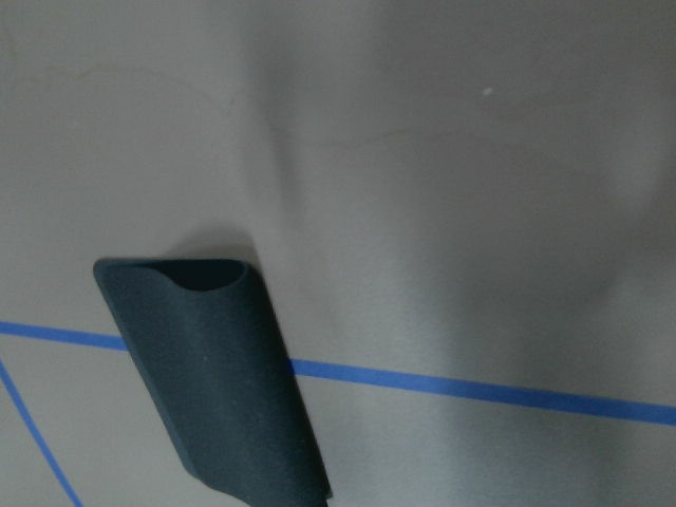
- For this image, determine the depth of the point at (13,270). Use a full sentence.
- The depth of the point at (13,270) is 10.6 inches.
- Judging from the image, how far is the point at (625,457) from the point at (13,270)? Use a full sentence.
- Going straight from the point at (625,457) to the point at (13,270) covers 12.4 inches.
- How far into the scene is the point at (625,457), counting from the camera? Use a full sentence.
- The depth of the point at (625,457) is 7.9 inches.
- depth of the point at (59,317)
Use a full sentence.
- Looking through the camera, the point at (59,317) is about 10.9 inches away.
